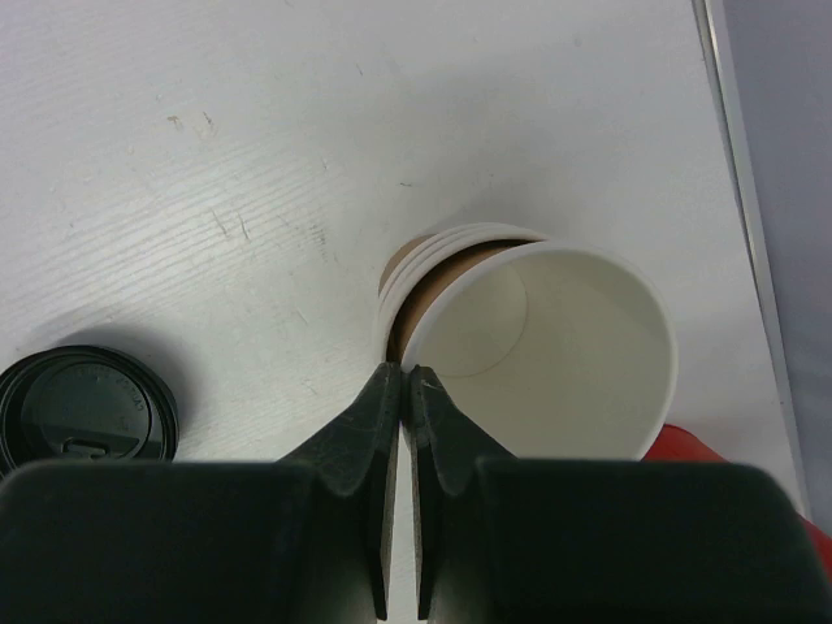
Reading the image from left to right, which do you come to first, the kraft cup at (547,338) or the black lid at (73,402)?
=> The black lid
If a detector's box slid from the black lid at (73,402) onto the kraft cup at (547,338) by mistake, did it slide left or right?
=> Right
